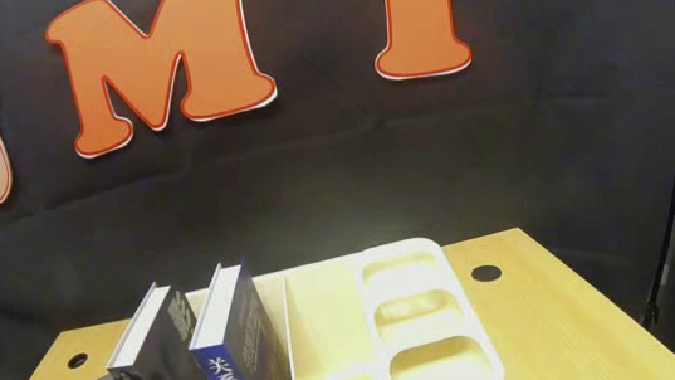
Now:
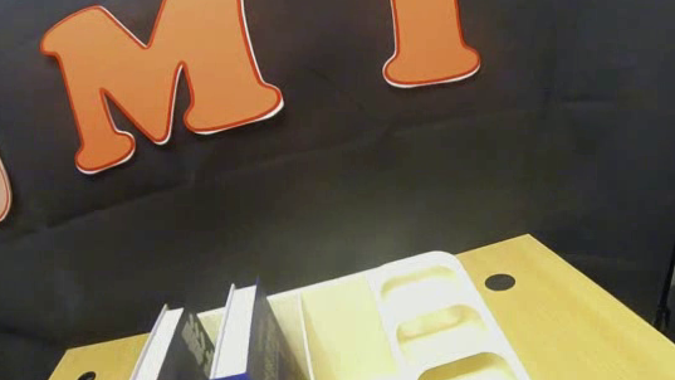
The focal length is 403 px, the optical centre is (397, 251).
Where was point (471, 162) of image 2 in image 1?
[461, 155]
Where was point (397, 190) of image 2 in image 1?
[387, 180]
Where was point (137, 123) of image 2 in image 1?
[136, 110]
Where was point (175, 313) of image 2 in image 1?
[162, 291]
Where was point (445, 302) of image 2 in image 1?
[424, 287]
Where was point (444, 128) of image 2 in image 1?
[434, 121]
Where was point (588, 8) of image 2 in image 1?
[583, 6]
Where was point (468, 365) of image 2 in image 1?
[443, 349]
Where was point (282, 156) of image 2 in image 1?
[274, 144]
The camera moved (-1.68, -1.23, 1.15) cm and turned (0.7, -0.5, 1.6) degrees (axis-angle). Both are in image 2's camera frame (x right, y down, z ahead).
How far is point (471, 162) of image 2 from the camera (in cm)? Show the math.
In image 1: (461, 155)
Lens distortion: too large to triangulate
Depth by eye: about 70.4 cm
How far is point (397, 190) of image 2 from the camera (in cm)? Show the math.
In image 1: (387, 180)
Lens distortion: too large to triangulate
Depth by eye: about 70.0 cm
